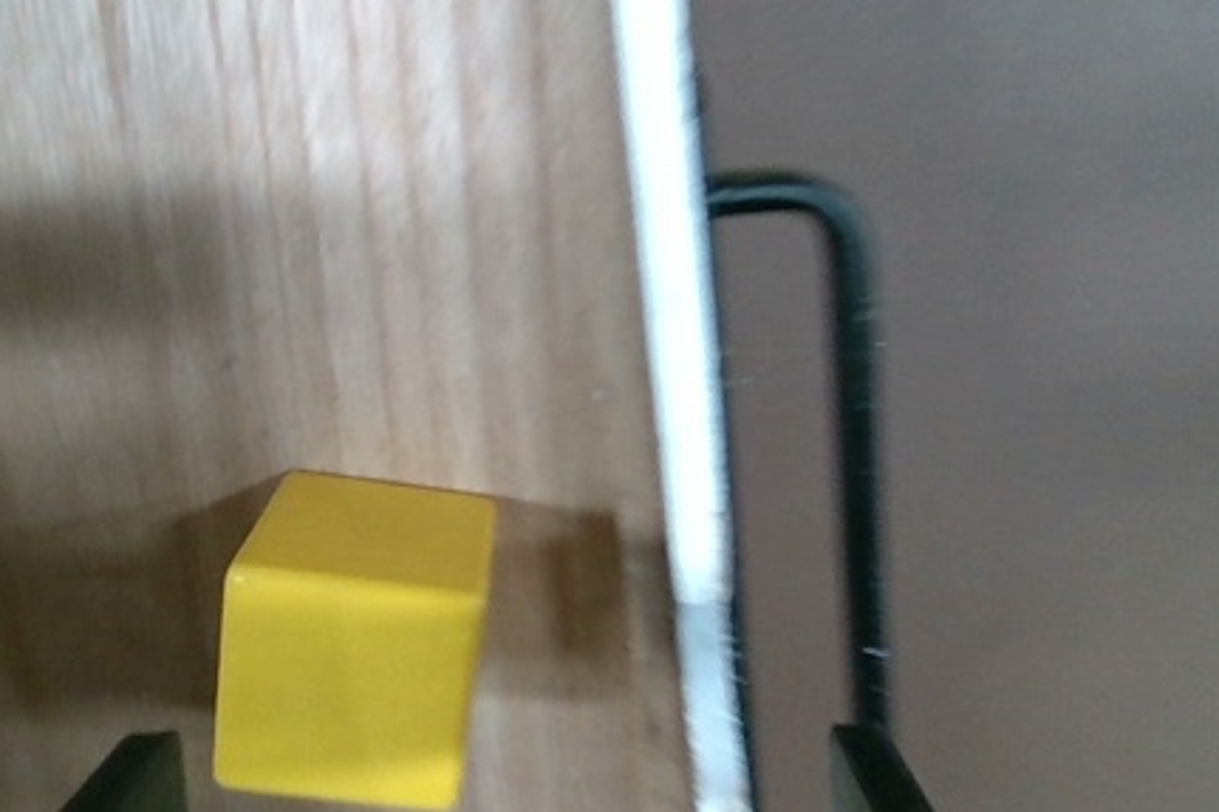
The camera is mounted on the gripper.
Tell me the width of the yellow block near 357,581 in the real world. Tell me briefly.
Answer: A grasp on the yellow block near 357,581 requires a jaw opening of about 4.3 cm.
